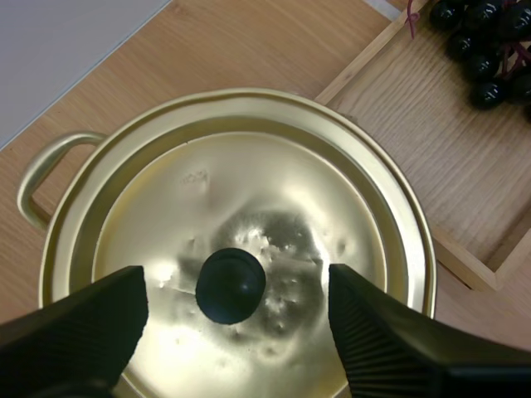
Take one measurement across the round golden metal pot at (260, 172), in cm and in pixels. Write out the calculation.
Real size ≈ 16.5 cm
Edge pixels: (46, 243), (431, 243)
Apparent size = 431 - 46 = 385 px
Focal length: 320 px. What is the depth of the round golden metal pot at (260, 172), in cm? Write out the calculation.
Distance from the camera = focal length · real size / apparent size = 320 · 16.5 / 385 = 13.7 cm
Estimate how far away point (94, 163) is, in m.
0.141
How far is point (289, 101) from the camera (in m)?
0.145
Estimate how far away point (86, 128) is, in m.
0.232
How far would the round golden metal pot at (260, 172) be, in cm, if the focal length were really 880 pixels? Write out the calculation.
Distance from the camera = focal length · real size / apparent size = 880 · 16.5 / 385 = 37.7 cm
